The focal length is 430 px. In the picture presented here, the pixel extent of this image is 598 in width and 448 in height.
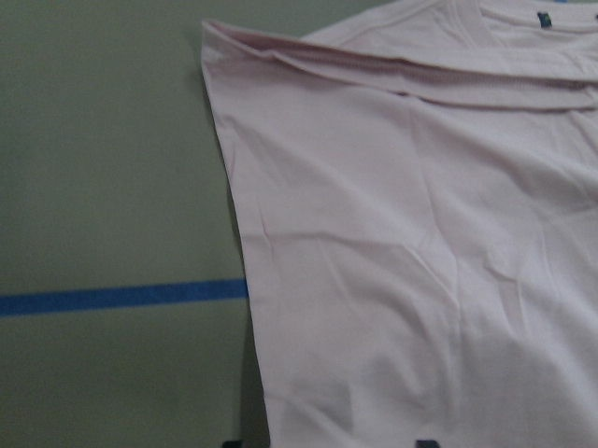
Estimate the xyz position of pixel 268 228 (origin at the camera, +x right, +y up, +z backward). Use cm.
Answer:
(-1.6, -0.1, -22.2)

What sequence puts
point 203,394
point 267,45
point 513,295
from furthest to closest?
point 267,45, point 513,295, point 203,394

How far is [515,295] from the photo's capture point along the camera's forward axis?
0.231 m

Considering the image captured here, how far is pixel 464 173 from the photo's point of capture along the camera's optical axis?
24.8cm

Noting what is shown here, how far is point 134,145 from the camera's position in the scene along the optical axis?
227 mm

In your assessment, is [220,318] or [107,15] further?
[107,15]

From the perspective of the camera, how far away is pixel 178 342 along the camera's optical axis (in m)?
0.203

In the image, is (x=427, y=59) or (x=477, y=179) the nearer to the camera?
(x=477, y=179)

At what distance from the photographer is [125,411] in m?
0.192

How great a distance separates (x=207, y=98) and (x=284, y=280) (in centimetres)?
11.1

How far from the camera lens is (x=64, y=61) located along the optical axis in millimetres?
236

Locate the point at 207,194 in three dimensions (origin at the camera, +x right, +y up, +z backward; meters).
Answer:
(-0.047, 0.017, -0.225)

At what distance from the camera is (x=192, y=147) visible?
0.232 meters

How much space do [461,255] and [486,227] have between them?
23 mm

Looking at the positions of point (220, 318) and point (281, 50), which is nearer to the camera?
point (220, 318)

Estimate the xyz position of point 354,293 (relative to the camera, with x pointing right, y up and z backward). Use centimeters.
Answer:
(2.8, -3.4, -22.0)

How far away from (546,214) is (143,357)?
22.8 cm

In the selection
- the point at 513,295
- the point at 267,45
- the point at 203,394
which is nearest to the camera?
the point at 203,394

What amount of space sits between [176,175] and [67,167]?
53 mm

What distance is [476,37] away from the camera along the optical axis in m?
0.278

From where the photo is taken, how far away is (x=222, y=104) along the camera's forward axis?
0.792ft

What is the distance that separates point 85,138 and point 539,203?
252mm

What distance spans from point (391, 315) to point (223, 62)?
168mm
